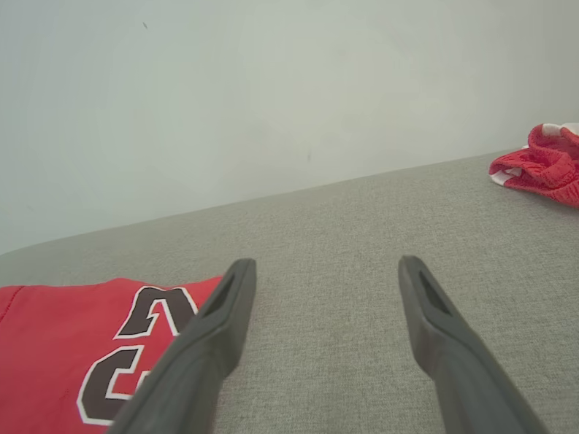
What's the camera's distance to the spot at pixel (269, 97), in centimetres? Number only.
60.3
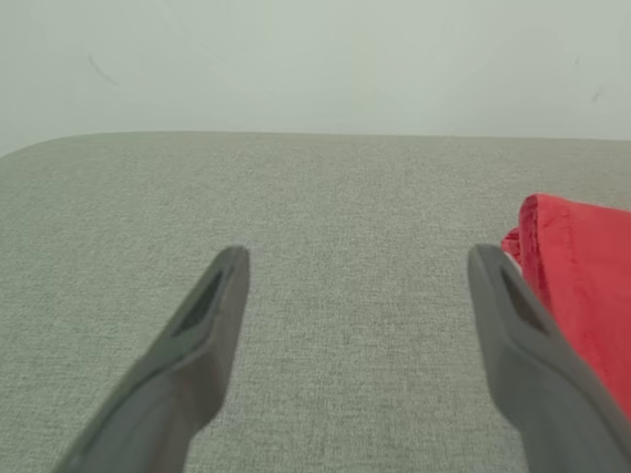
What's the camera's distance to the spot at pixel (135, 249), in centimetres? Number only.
31.9
